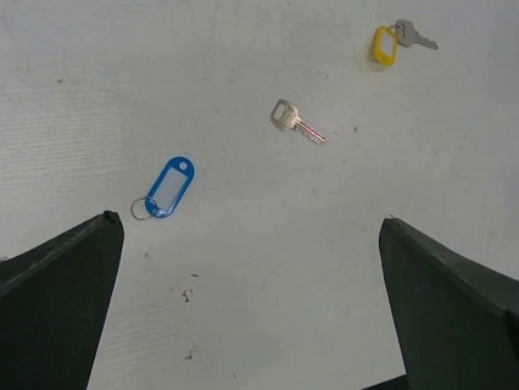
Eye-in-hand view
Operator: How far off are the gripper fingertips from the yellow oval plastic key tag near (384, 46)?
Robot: 32.5 cm
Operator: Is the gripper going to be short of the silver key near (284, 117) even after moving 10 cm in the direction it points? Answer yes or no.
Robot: Yes
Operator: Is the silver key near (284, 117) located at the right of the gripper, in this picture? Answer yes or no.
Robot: Yes
